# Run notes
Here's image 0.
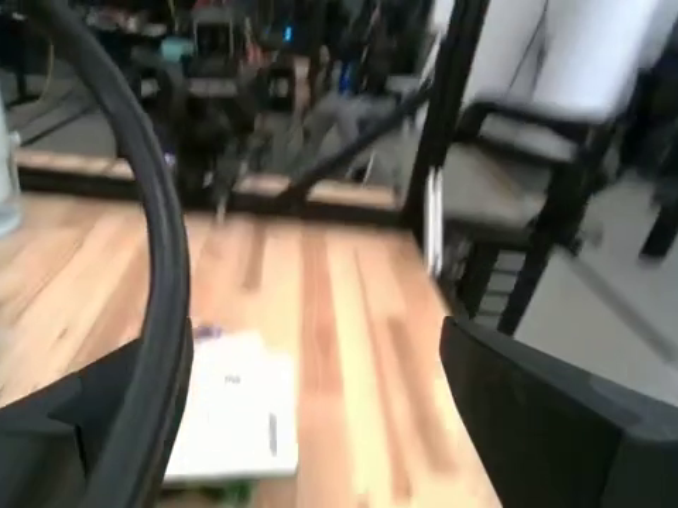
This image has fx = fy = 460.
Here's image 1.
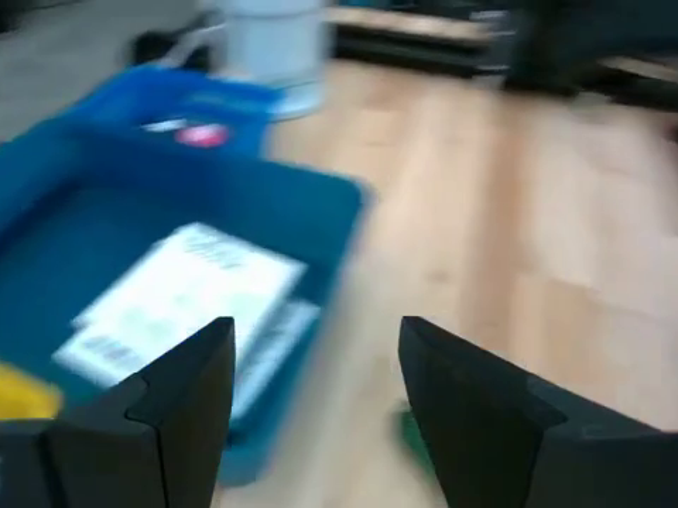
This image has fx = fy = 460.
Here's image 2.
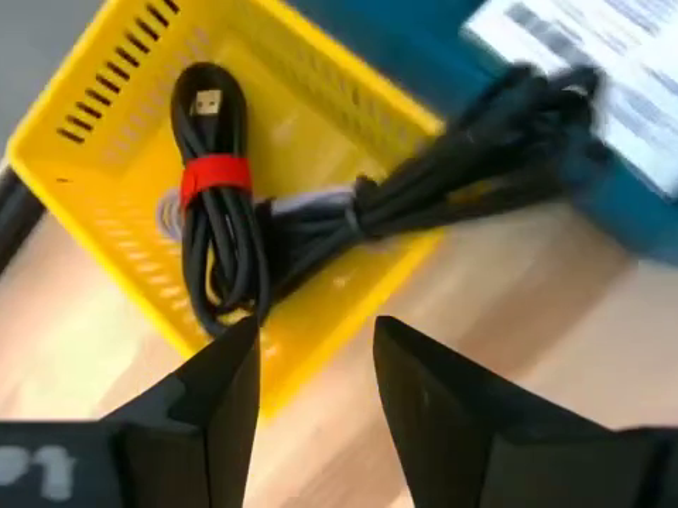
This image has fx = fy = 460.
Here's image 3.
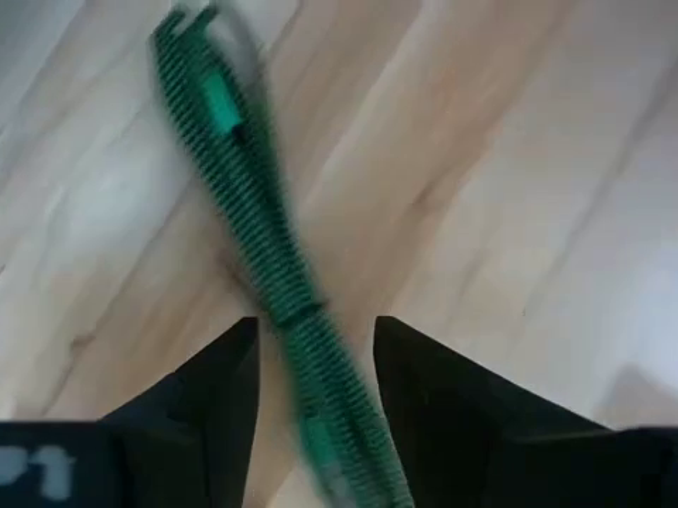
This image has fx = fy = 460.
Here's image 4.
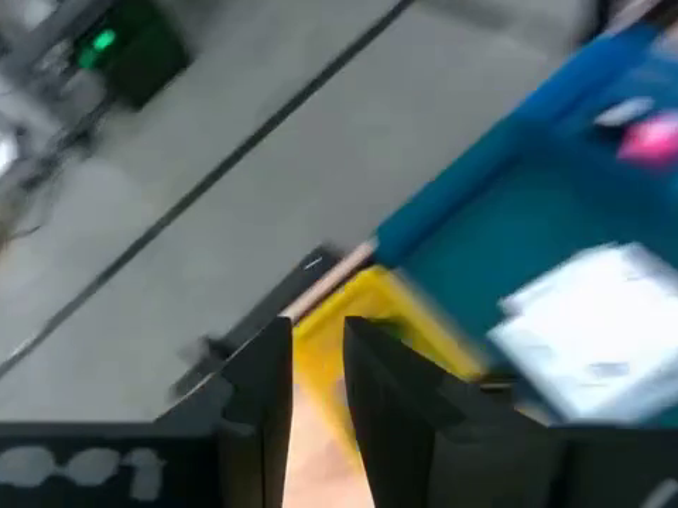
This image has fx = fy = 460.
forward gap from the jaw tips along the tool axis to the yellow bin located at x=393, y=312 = 284 millimeters
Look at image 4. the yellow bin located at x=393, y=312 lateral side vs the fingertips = right
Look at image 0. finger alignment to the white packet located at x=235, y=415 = left 40 millimeters; down 147 millimeters
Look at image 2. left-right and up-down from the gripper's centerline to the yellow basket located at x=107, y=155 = left 88 millimeters; up 28 millimeters
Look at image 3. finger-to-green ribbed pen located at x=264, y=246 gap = 36 millimeters
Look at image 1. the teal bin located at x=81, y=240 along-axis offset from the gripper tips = 227 millimeters
